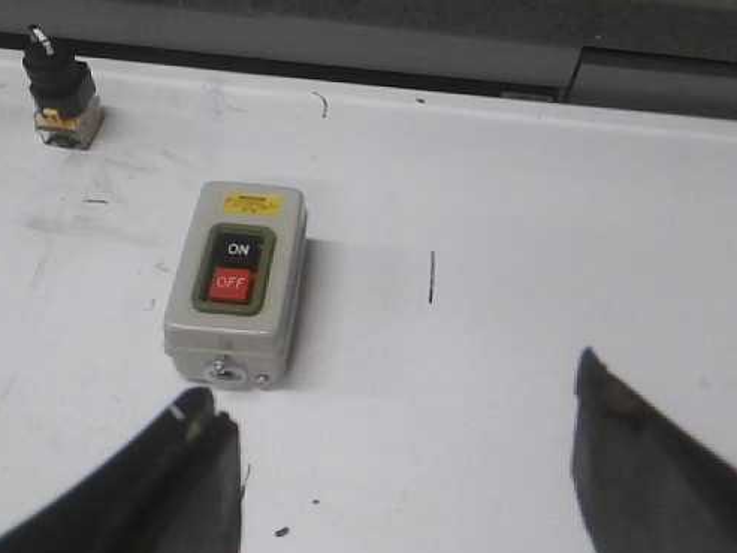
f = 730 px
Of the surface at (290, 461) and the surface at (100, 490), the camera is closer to the surface at (100, 490).
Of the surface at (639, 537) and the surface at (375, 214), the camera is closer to the surface at (639, 537).
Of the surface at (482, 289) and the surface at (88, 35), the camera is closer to the surface at (482, 289).
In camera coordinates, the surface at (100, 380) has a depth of 38.1 cm.
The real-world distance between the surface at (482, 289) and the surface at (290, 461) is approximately 14.6 cm.
